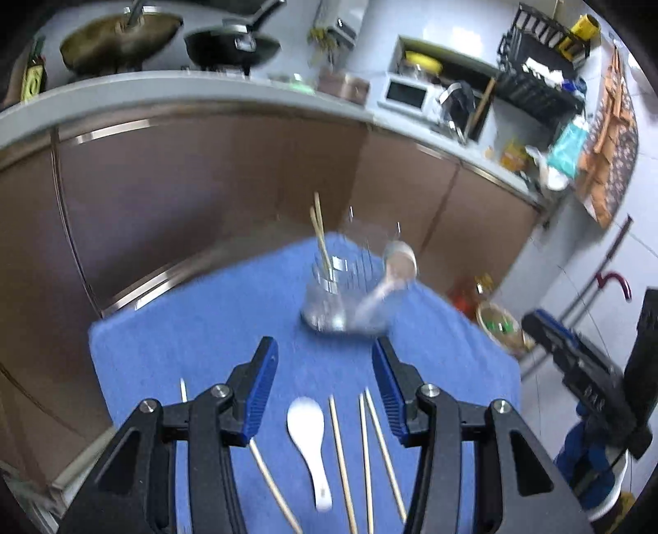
Find the depth of the point at (269, 409). Answer in centimetres. Digits only.
=> 26.6
Which of these is closer to the viewer: the point at (322, 81) or the point at (401, 378)?
=> point at (401, 378)
Between the point at (322, 81) and the point at (479, 374), what's the distance, in centimetres? Digits only.
=> 161.8
Is the gap between the camera and the point at (265, 178) smaller than 50cm? (Y/N)
=> N
